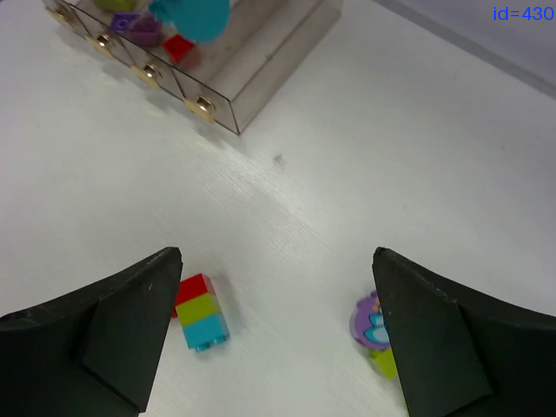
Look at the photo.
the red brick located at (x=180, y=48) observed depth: 40.8 centimetres
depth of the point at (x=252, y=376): 30.5 centimetres
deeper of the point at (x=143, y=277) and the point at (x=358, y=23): the point at (x=358, y=23)
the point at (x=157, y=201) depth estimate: 36.7 centimetres
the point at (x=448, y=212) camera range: 34.5 centimetres
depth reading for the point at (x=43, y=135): 40.5 centimetres
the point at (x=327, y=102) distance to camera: 39.7 centimetres
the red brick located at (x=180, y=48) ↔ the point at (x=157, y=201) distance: 19.0 centimetres
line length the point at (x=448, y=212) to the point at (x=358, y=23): 26.7 centimetres
